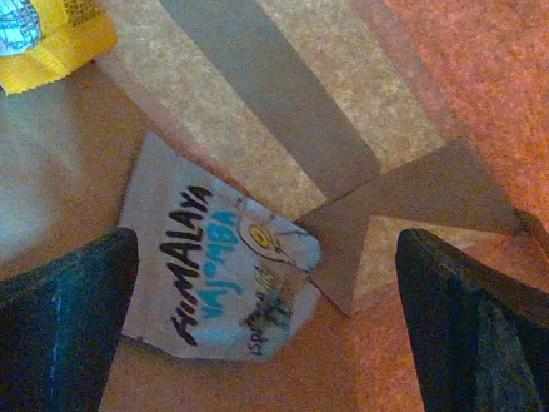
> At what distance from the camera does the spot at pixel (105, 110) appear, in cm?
It's 20.7 centimeters away.
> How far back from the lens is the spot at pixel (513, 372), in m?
The depth is 0.077 meters.
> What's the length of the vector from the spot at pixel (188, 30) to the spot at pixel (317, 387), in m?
Around 0.177 meters, point to point.
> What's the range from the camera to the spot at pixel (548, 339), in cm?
6.6 centimeters from the camera.
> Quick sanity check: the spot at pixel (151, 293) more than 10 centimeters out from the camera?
yes
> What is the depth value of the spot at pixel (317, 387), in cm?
It's roughly 24.2 centimeters from the lens.
